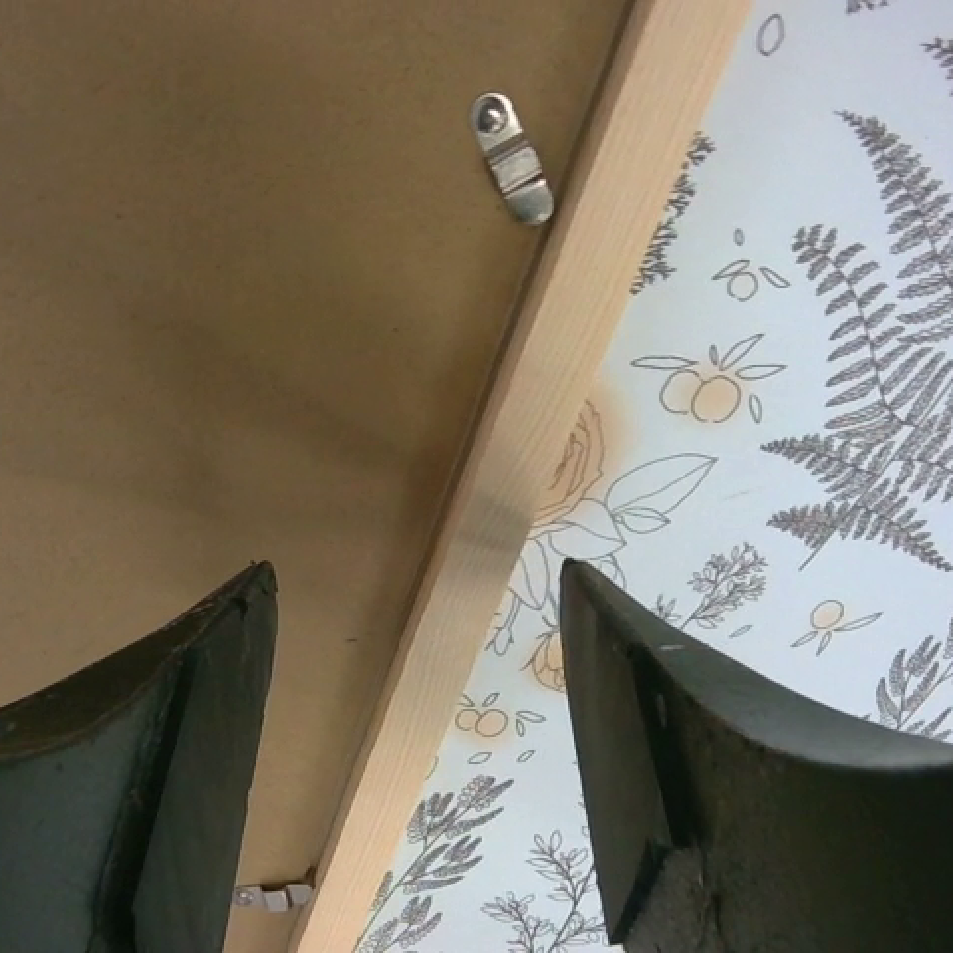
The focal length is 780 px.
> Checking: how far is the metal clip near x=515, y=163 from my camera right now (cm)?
13.7
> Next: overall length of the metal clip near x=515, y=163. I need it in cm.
2.4
